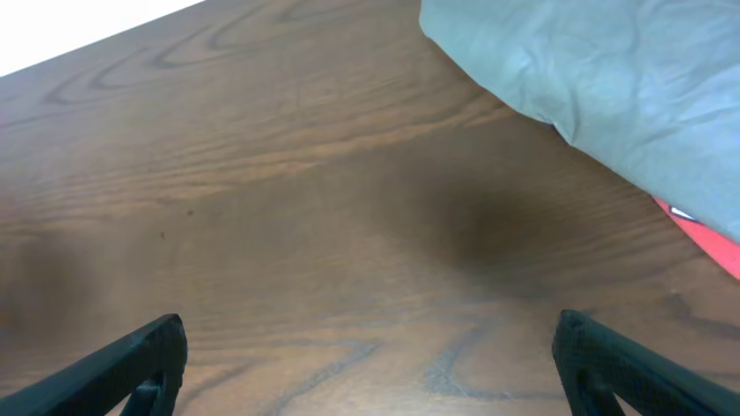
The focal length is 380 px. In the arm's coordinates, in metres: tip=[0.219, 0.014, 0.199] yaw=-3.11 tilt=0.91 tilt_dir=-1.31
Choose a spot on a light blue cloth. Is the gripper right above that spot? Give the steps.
Light blue cloth: at (601, 80)
Where the gripper would land: (445, 371)
Offset right in the image ~ 0.146 m
Offset up in the image ~ 0.213 m
Image right, in the arm's axes = (cos(yaw), sin(yaw)) = (cos(-3.11), sin(-3.11)) = (-1.000, -0.032)
Image up, in the arm's axes = (-sin(yaw), cos(yaw)) = (0.032, -1.000)
Move = offset right * image right + offset up * image up = 0.146 * (-1.000, -0.032) + 0.213 * (0.032, -1.000) = (-0.139, -0.218) m
Target = tip + move = (0.219, 0.014) + (-0.139, -0.218) = (0.080, -0.204) m
Distance to move = sqrt((-0.139)**2 + (-0.218)**2) = 0.259 m
Lined up (within 0.02 m)? 0.259 >= 0.02, so no
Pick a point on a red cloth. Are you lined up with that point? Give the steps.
Red cloth: at (705, 236)
Where the gripper would land: (445, 371)
Offset right in the image ~ 0.188 m
Offset up in the image ~ 0.086 m
Image right, in the arm's axes = (cos(yaw), sin(yaw)) = (cos(-3.11), sin(-3.11)) = (-1.000, -0.032)
Image up, in the arm's axes = (-sin(yaw), cos(yaw)) = (0.032, -1.000)
Move = offset right * image right + offset up * image up = 0.188 * (-1.000, -0.032) + 0.086 * (0.032, -1.000) = (-0.185, -0.092) m
Target = tip + move = (0.219, 0.014) + (-0.185, -0.092) = (0.034, -0.078) m
Distance to move = sqrt((-0.185)**2 + (-0.092)**2) = 0.207 m
Lined up (within 0.02 m)? 0.207 >= 0.02, so no
